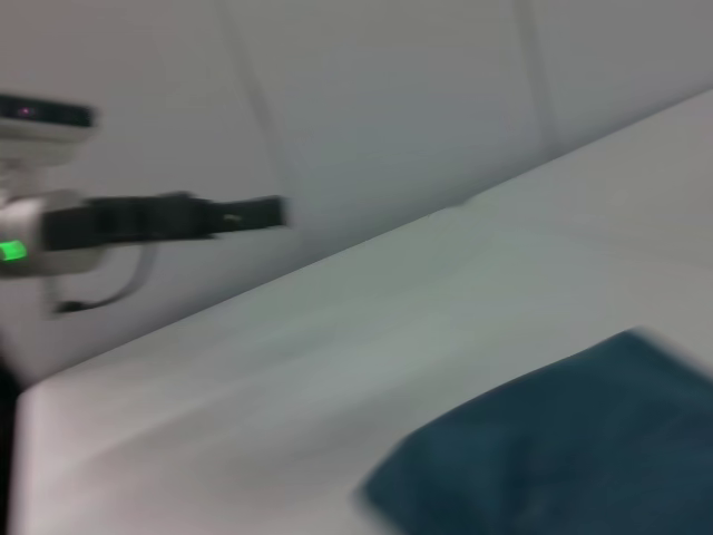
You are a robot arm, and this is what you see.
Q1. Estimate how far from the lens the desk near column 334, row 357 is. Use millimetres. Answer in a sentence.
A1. Along the camera's viewing axis, the desk near column 334, row 357 is 630 millimetres out.

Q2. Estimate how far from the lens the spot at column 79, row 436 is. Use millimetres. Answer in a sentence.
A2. Along the camera's viewing axis, the spot at column 79, row 436 is 637 millimetres out.

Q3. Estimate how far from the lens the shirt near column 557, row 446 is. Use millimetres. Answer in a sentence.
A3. Along the camera's viewing axis, the shirt near column 557, row 446 is 393 millimetres out.

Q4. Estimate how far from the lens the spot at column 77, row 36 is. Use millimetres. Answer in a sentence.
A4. Along the camera's viewing axis, the spot at column 77, row 36 is 799 millimetres out.

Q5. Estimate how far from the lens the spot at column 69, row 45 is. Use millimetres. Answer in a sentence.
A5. Along the camera's viewing axis, the spot at column 69, row 45 is 793 millimetres out.

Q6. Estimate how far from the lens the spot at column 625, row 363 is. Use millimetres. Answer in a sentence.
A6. Along the camera's viewing axis, the spot at column 625, row 363 is 449 millimetres out.

